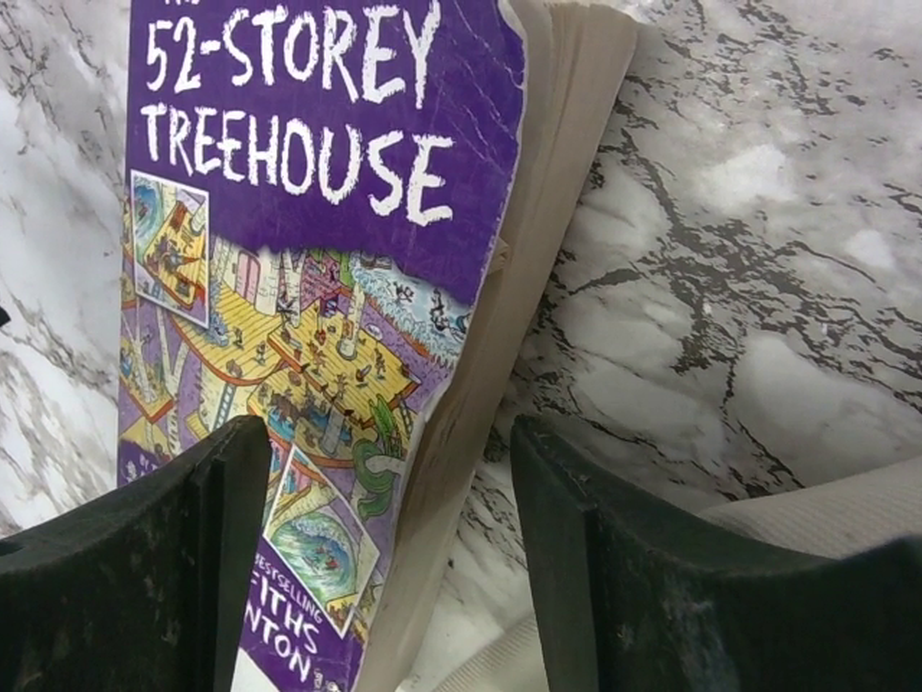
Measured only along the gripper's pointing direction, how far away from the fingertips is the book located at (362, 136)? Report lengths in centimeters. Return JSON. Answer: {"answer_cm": 3.0}
